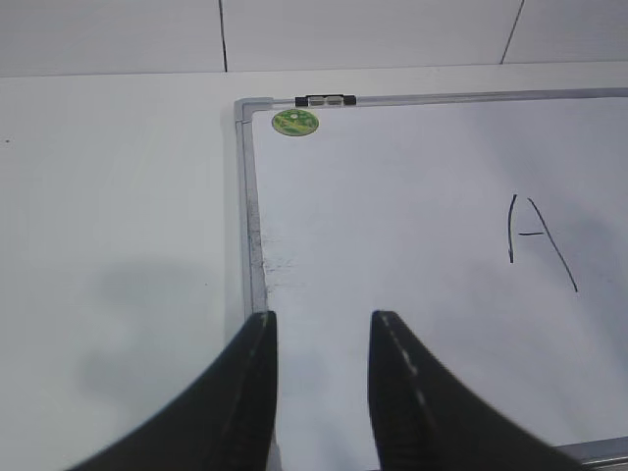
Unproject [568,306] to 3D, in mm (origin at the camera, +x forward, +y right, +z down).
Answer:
(407, 213, 73)

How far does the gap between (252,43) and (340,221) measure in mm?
309

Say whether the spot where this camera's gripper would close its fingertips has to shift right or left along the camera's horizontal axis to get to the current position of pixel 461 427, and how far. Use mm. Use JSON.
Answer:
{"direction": "right", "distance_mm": 19}

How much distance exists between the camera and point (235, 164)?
0.521 m

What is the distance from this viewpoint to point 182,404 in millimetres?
77

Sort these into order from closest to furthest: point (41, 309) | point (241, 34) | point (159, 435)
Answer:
point (159, 435)
point (41, 309)
point (241, 34)

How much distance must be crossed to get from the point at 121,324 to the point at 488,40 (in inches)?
23.64

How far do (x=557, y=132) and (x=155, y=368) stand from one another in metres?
0.518

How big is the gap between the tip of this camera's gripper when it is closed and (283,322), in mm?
268

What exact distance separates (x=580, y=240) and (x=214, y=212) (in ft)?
1.149

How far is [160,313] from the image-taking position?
0.385m

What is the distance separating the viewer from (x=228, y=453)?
6.5 cm

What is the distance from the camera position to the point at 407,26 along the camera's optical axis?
2.139ft

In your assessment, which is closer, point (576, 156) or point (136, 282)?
point (136, 282)

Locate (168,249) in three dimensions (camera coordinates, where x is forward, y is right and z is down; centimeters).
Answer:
(43.2, -13.0, 2.8)

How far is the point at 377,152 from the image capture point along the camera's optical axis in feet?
1.786

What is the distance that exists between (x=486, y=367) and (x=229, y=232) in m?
0.246

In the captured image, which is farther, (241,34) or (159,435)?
(241,34)

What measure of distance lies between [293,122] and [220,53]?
15.6 centimetres

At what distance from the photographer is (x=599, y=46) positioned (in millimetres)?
717

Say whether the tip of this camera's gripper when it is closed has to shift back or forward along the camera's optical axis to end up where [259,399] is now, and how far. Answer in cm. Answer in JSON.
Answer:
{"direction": "back", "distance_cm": 2.8}

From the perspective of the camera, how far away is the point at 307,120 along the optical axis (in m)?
0.584

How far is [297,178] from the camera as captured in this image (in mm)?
507

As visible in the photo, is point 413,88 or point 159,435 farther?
point 413,88

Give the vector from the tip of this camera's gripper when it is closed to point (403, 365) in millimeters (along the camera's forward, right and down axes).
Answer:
(-30, 14, -8)

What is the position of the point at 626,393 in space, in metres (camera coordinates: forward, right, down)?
(0.354, 0.228, 0.128)

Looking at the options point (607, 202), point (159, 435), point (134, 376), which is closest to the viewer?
point (159, 435)
